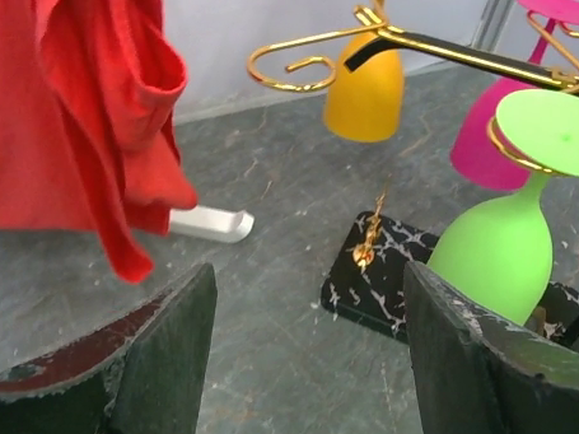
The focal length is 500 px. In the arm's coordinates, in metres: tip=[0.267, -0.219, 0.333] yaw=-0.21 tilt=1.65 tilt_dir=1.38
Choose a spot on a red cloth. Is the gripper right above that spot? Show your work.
Red cloth: pixel (83, 161)
Where the gripper would land: below the image
Gap right in the image ≈ -0.134 m
Gap up in the image ≈ 0.152 m
Image right, in the arm's axes = (cos(yaw), sin(yaw)) = (cos(-0.21), sin(-0.21)) = (0.978, -0.208)
Image up, in the arm's axes = (-sin(yaw), cos(yaw)) = (0.208, 0.978)
Move = gap right × image right + gap up × image up = -0.134 × (0.978, -0.208) + 0.152 × (0.208, 0.978) = (-0.099, 0.177) m
New position = tip + move = (0.267, -0.219) + (-0.099, 0.177) = (0.168, -0.042) m
Distance to move = √((-0.099)² + 0.177²) = 0.203 m
Lined up (within 0.02 m)? 0.203 ≥ 0.02, so no
